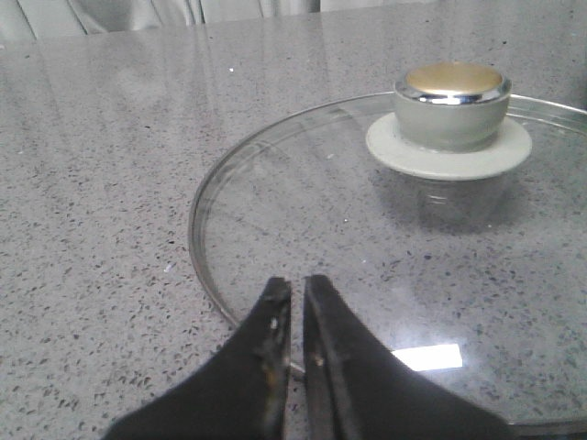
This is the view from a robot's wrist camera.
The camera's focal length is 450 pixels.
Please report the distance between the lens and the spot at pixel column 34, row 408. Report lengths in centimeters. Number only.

15.2

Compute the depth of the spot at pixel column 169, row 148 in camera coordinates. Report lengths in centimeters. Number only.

30.4

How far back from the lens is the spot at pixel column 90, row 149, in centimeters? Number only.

31.3

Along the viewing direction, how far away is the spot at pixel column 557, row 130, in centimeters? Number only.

27.8

